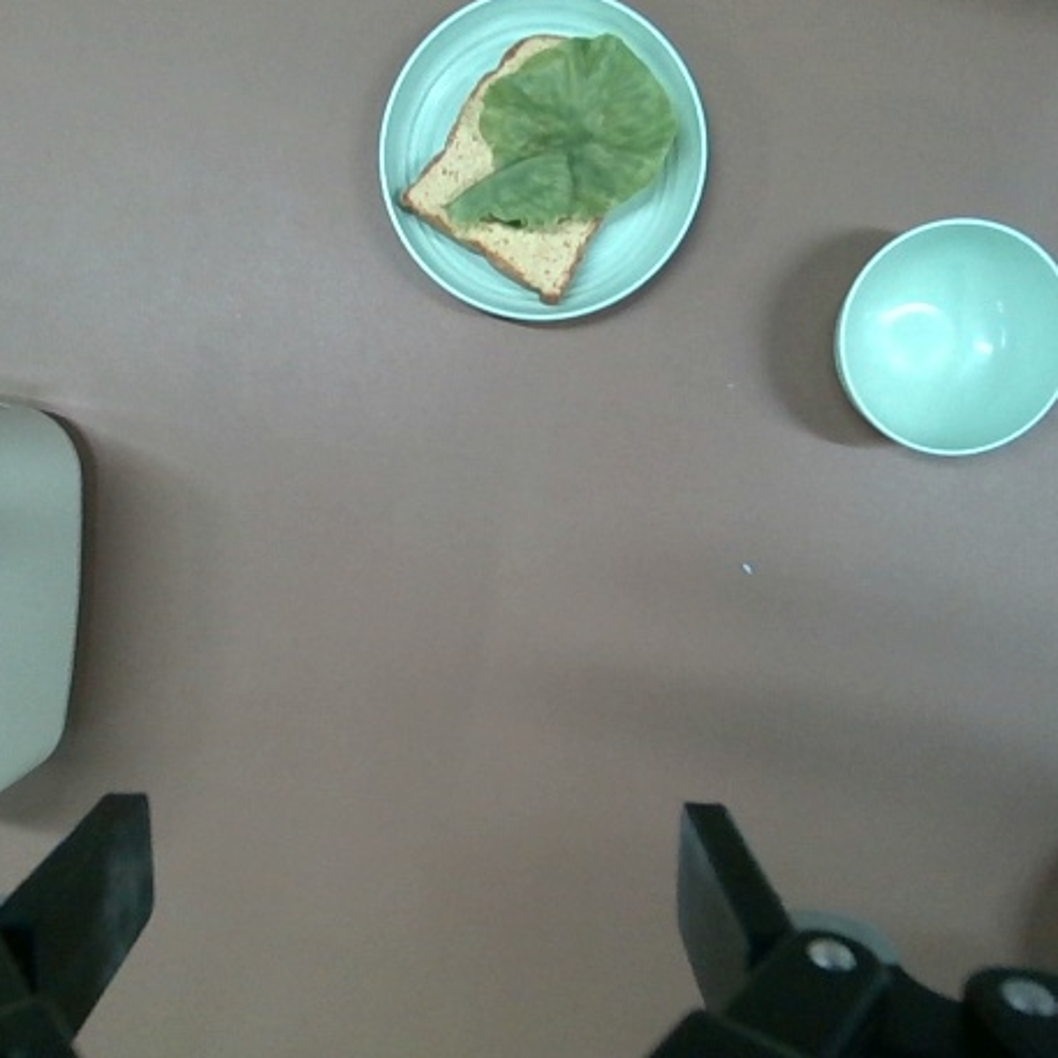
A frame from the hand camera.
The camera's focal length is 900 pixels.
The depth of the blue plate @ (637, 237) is 56.2 centimeters.
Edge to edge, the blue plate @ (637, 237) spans 20.2 centimeters.
